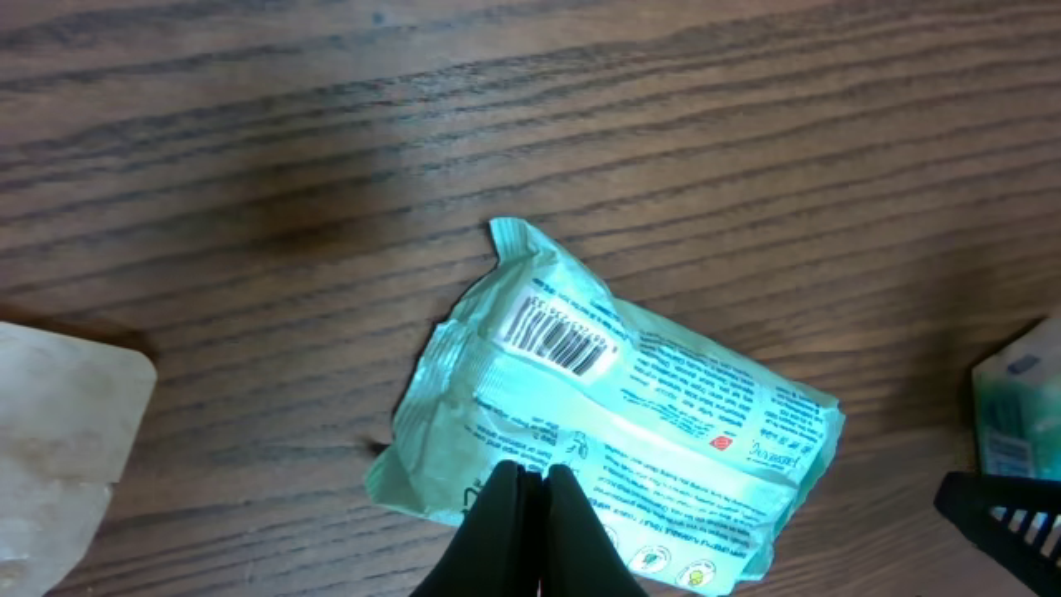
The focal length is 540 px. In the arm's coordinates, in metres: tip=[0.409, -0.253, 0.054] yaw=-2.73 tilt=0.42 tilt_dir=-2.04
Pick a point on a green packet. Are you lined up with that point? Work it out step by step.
Green packet: at (569, 380)
Spot straight below the gripper: (473, 406)
Gap right in the image ≈ 0.023 m
Gap up in the image ≈ 0.005 m
Image right, in the arm's axes = (cos(yaw), sin(yaw)) = (cos(-2.73), sin(-2.73)) = (-0.916, -0.400)
Image up, in the arm's axes = (-sin(yaw), cos(yaw)) = (0.400, -0.916)
Move = gap right · image right + gap up · image up = 0.023 · (-0.916, -0.400) + 0.005 · (0.400, -0.916) = (-0.019, -0.014) m
Target = tip + move = (0.409, -0.253) + (-0.019, -0.014) = (0.390, -0.267) m
Length of the move = √((-0.019)² + (-0.014)²) = 0.024 m
Lined up (within 0.02 m)? 0.024 ≥ 0.02, so no
